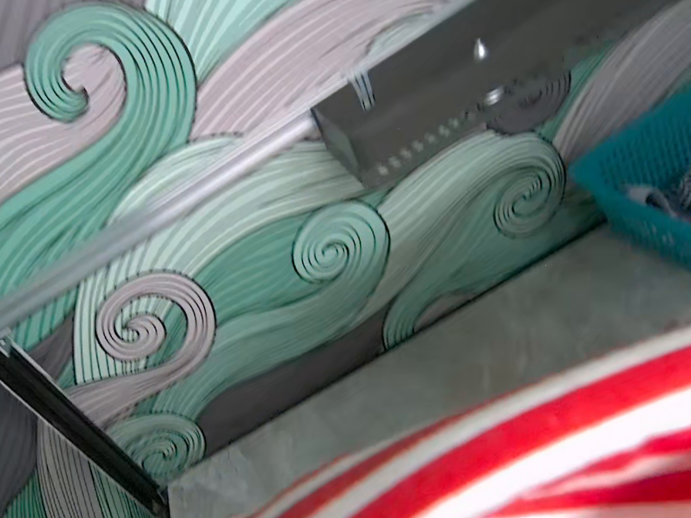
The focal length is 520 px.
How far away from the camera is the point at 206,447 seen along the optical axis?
0.82m

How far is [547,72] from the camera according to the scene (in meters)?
0.56

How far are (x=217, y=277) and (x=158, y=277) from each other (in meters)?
0.08

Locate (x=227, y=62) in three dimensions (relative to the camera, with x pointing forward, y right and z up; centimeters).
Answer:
(57.5, -13.7, 20.7)

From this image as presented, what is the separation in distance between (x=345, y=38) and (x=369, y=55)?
37mm

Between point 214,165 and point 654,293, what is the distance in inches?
22.60

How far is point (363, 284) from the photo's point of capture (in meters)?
0.81

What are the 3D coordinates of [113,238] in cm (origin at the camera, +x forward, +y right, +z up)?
(59.9, -28.8, 2.4)

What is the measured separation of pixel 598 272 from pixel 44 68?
0.75m

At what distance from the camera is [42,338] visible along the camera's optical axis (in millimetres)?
632

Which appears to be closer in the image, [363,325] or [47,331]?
[47,331]

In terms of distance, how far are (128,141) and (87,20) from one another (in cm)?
12.5

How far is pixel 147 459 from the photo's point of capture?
794 mm

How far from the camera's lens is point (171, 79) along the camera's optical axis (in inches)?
21.93

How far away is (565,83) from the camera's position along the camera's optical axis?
2.577ft

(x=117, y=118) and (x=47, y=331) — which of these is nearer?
(x=117, y=118)

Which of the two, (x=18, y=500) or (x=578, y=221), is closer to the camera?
(x=18, y=500)

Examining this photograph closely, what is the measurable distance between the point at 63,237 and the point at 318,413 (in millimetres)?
439

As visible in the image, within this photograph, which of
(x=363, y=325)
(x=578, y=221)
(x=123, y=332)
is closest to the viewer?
(x=123, y=332)

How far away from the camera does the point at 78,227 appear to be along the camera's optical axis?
22.89 inches

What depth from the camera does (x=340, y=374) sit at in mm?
854

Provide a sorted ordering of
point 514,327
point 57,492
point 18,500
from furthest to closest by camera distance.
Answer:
point 514,327 > point 57,492 > point 18,500

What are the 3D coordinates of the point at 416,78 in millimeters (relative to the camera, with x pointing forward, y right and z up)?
(647, 75, 198)
